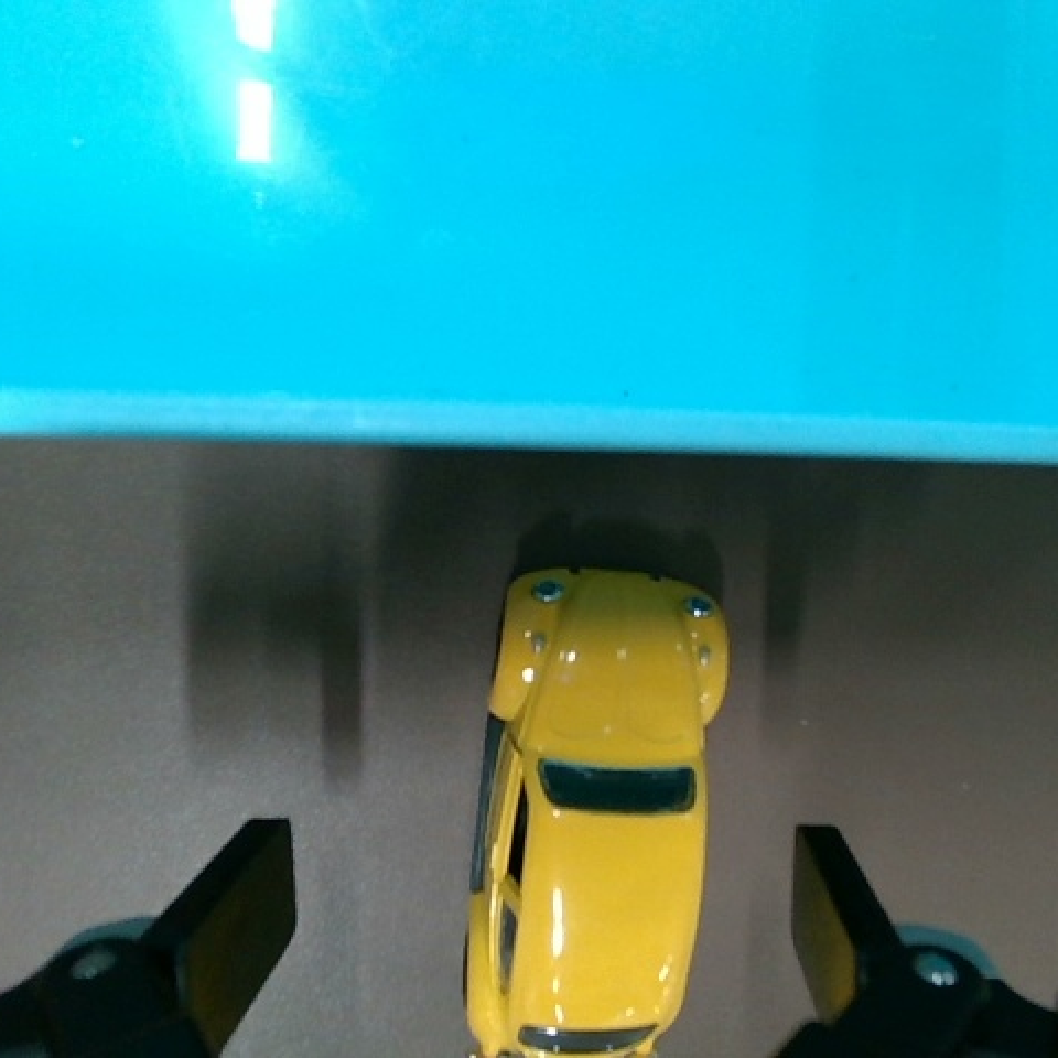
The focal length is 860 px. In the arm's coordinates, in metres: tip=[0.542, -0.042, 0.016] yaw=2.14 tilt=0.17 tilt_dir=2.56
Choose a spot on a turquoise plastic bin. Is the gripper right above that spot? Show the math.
Turquoise plastic bin: pixel (560, 221)
Where the gripper would land: (550, 843)
Gap right in the image ≈ 0.007 m
Gap up in the image ≈ 0.125 m
Image right, in the arm's axes = (cos(yaw), sin(yaw)) = (cos(2.14), sin(2.14)) = (-0.539, 0.842)
Image up, in the arm's axes = (-sin(yaw), cos(yaw)) = (-0.842, -0.539)
Move = gap right × image right + gap up × image up = 0.007 × (-0.539, 0.842) + 0.125 × (-0.842, -0.539) = (-0.109, -0.061) m
New position = tip + move = (0.542, -0.042) + (-0.109, -0.061) = (0.433, -0.103) m
Distance to move = √((-0.109)² + (-0.061)²) = 0.125 m
Lined up (within 0.02 m)? 0.125 ≥ 0.02, so no
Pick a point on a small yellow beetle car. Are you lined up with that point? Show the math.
Small yellow beetle car: pixel (591, 827)
Where the gripper would land: (550, 843)
Gap right in the image ≈ 0.007 m
Gap up in the image ≈ 0.004 m
Image right, in the arm's axes = (cos(yaw), sin(yaw)) = (cos(2.14), sin(2.14)) = (-0.539, 0.842)
Image up, in the arm's axes = (-sin(yaw), cos(yaw)) = (-0.842, -0.539)
Move = gap right × image right + gap up × image up = 0.007 × (-0.539, 0.842) + 0.004 × (-0.842, -0.539) = (-0.007, 0.004) m
New position = tip + move = (0.542, -0.042) + (-0.007, 0.004) = (0.535, -0.038) m
Distance to move = √((-0.007)² + 0.004²) = 0.008 m
Lined up (within 0.02 m)? 0.008 < 0.02, so yes
